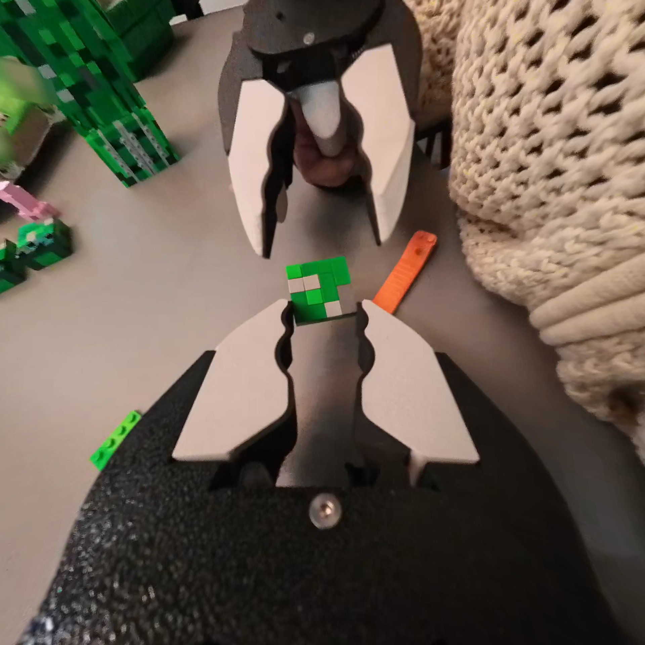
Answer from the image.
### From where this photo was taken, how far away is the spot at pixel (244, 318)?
Roughly 19.1 centimetres from the viewpoint.

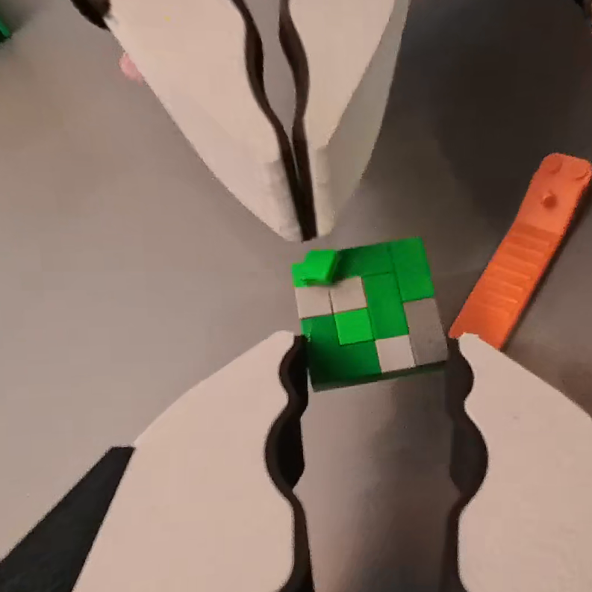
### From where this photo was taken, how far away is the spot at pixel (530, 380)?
Roughly 10.4 centimetres from the viewpoint.

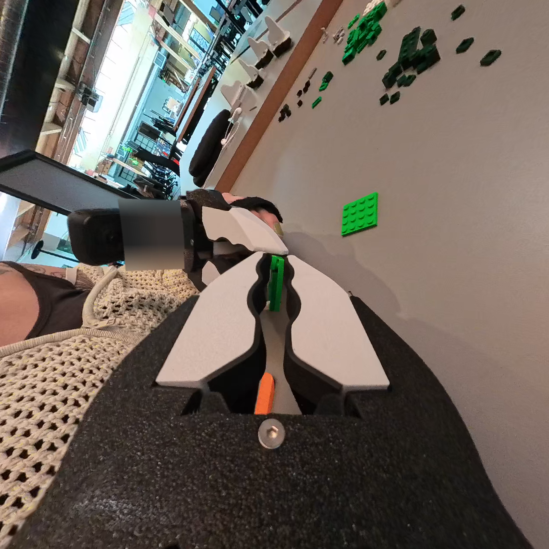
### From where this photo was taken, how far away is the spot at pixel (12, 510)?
Roughly 12.5 centimetres from the viewpoint.

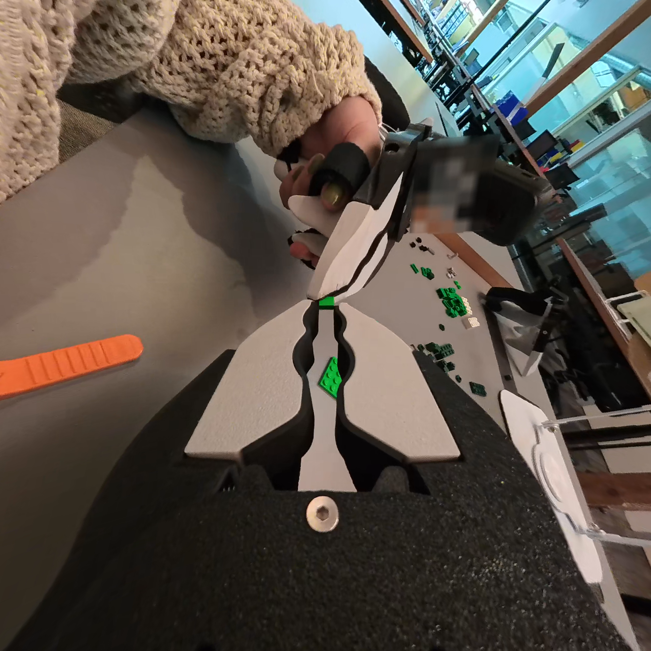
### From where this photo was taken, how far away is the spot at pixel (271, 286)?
Roughly 24.1 centimetres from the viewpoint.

